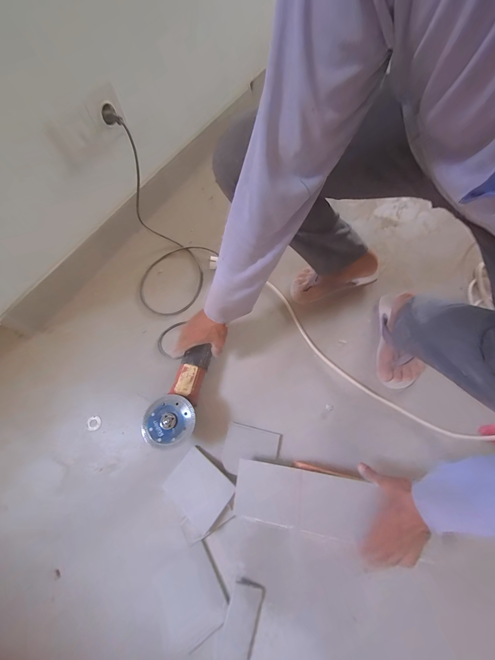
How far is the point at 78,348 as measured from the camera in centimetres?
60.4

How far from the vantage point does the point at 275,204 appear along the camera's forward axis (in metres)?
0.273

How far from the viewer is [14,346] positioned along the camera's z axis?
0.575 metres

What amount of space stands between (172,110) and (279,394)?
28.88 inches

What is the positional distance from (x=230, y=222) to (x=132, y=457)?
0.510 meters

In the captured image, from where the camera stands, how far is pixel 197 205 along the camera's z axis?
82.1 cm

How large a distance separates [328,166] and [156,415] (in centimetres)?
48.1

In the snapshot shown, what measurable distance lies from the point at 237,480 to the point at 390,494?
269mm

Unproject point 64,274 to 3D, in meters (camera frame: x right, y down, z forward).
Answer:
(-0.464, -0.140, 0.603)

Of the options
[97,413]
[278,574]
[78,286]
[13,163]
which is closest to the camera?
[13,163]

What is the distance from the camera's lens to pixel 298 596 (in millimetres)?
431

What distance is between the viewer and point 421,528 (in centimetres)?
34.8

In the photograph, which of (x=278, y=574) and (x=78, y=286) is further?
(x=78, y=286)

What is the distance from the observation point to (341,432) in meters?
0.522

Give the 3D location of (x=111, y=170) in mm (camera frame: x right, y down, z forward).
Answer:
(-341, -398, 595)

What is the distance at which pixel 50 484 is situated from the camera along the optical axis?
18.95 inches

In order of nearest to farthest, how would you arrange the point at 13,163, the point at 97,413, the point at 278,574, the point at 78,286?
1. the point at 13,163
2. the point at 278,574
3. the point at 97,413
4. the point at 78,286

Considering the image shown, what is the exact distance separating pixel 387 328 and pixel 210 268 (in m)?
0.500

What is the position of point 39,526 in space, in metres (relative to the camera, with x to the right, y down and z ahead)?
(-0.397, 0.375, 0.452)

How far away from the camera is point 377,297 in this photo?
26.03 inches

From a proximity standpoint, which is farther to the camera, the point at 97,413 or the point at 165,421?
the point at 97,413

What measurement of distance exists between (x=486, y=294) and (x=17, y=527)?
1181 millimetres

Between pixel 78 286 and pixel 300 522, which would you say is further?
pixel 78 286
